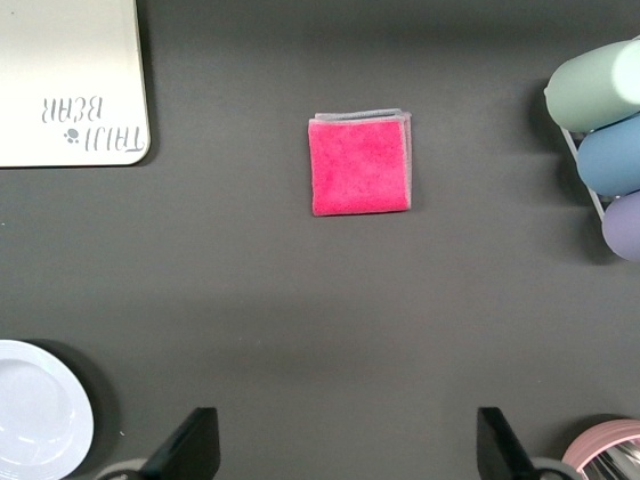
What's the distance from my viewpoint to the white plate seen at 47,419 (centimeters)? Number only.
64
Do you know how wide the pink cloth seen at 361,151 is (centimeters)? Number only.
12
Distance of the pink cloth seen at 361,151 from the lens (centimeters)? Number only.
53
